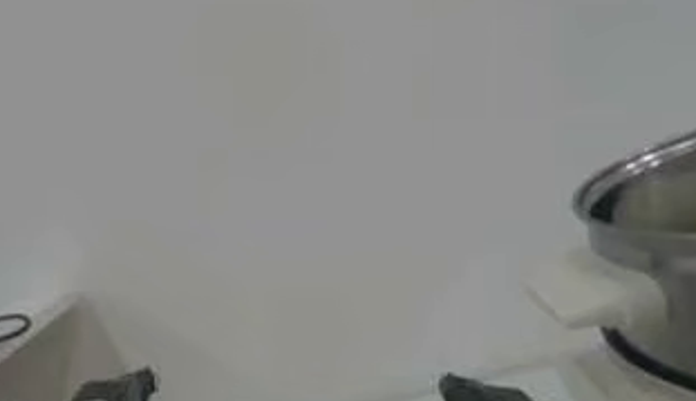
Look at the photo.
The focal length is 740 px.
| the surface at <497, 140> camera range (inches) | 28.7 |
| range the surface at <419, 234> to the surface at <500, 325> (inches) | 4.8 |
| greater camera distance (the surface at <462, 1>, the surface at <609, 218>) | surface at <462, 1> |
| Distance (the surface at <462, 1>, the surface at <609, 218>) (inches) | 13.2 |
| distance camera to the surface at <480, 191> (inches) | 28.9 |
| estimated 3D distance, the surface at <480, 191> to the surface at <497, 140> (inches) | 2.1 |
